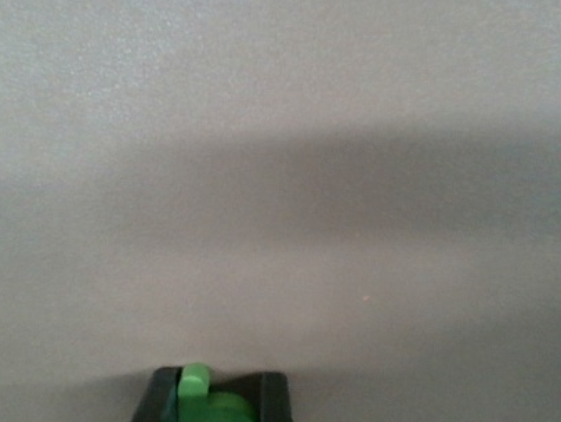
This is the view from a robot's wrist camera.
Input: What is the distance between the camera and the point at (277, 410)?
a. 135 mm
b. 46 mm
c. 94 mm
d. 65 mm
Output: a
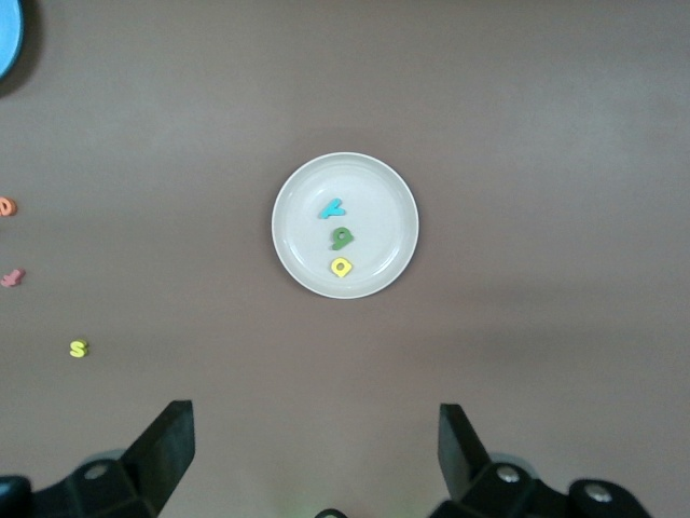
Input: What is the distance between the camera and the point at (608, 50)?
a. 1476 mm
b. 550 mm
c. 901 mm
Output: b
